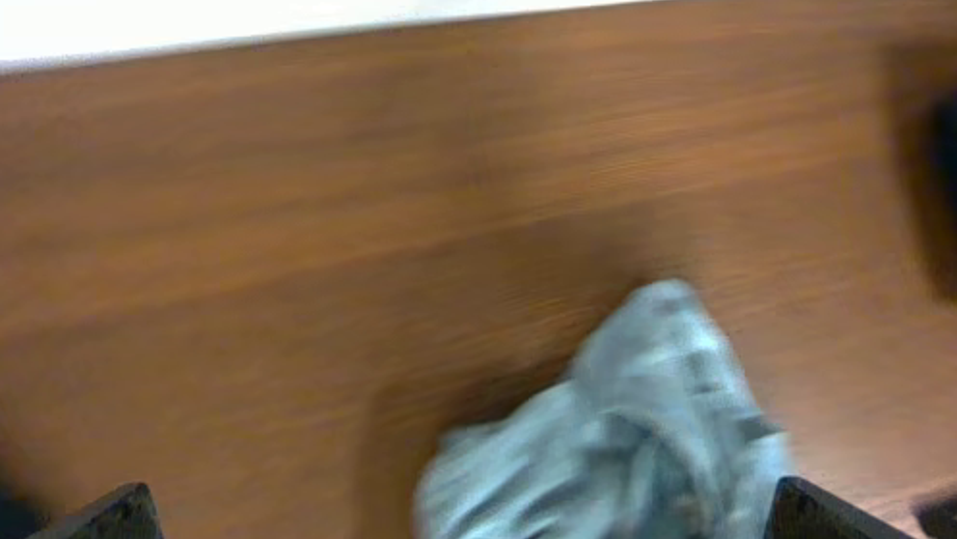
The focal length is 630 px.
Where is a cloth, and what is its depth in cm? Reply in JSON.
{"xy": [593, 501], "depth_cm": 32.9}
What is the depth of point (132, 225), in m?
0.351
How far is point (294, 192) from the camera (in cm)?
37.6
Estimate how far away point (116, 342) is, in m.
0.337
